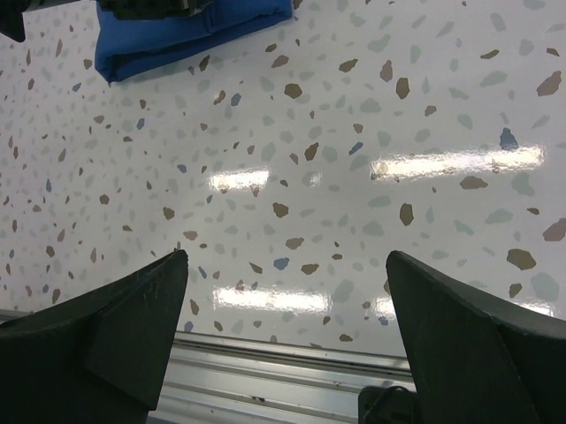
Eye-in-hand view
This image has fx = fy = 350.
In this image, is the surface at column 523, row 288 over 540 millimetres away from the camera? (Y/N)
N
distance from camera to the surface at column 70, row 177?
about 505 millimetres
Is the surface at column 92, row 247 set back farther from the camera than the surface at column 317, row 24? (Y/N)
Y
